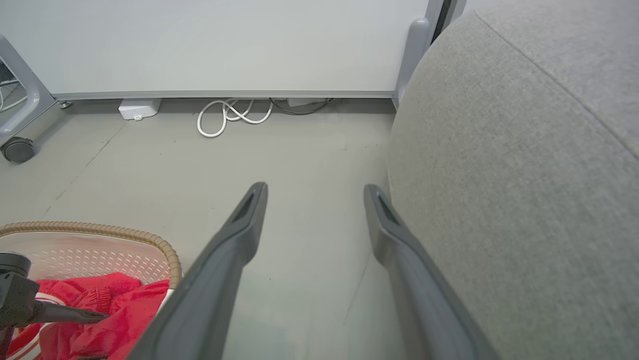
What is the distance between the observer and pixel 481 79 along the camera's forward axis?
7.00 inches

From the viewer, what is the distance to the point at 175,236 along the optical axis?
439 mm

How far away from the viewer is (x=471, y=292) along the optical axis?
0.475 feet

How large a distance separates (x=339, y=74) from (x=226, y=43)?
259mm

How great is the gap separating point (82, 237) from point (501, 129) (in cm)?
42.8

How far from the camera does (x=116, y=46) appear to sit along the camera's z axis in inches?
20.88

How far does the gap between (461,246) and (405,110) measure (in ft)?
0.667

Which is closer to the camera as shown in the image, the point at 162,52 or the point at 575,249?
the point at 575,249

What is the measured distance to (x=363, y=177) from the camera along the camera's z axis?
0.529 m

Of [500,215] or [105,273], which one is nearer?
[500,215]

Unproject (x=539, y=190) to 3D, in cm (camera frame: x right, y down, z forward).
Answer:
(10.9, 0.6, 11.6)

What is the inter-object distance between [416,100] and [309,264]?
29.4 cm

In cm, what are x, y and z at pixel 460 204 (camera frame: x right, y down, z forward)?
(9.9, 1.8, 16.8)

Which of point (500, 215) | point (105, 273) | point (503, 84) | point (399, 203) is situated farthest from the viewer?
point (105, 273)

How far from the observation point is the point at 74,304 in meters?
0.299

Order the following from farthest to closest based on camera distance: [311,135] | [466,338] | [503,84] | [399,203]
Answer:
[311,135] → [399,203] → [503,84] → [466,338]

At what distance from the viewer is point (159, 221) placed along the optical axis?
1.508ft

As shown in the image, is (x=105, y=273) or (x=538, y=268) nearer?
(x=538, y=268)

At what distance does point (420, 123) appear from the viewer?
254mm

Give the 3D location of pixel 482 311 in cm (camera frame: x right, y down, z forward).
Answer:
(9.3, 7.5, 13.3)

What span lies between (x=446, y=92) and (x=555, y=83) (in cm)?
8.8

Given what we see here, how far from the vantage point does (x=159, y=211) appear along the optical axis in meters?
0.475

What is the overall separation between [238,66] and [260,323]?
1.731 feet
